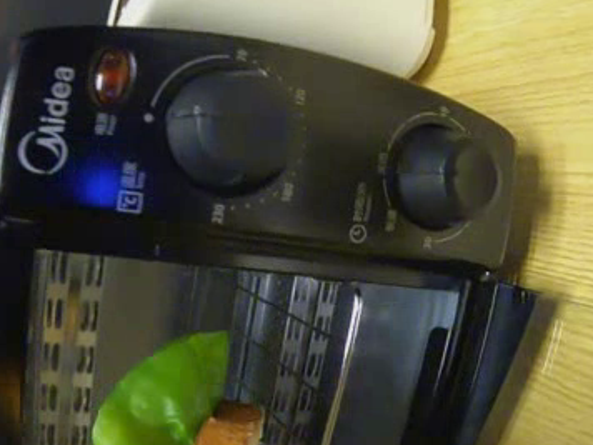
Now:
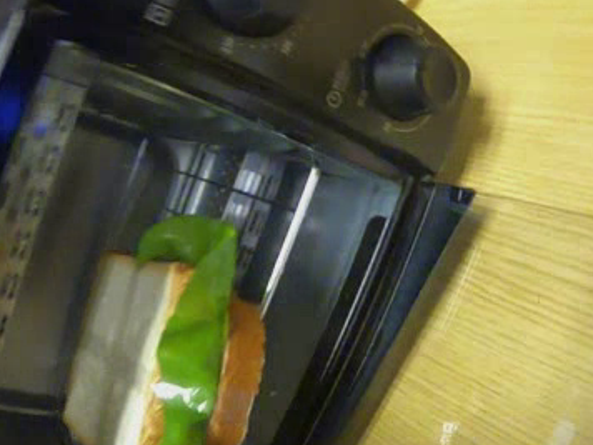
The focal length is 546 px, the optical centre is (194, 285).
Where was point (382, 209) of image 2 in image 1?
[441, 319]
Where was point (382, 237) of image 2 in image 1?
[446, 348]
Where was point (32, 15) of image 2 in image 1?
out of view
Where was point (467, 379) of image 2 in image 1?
out of view
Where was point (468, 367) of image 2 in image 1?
out of view
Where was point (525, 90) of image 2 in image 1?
[580, 142]
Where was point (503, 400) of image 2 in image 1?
out of view
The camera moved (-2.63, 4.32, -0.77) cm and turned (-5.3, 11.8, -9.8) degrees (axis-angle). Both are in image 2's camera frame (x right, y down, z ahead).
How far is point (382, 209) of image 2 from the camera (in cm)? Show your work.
Same point in image 1: (441, 319)
Lens distortion: too large to triangulate
Estimated depth ≈ 21.5 cm
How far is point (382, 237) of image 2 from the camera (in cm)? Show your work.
Same point in image 1: (446, 348)
Lens distortion: too large to triangulate
Estimated depth ≈ 21.2 cm
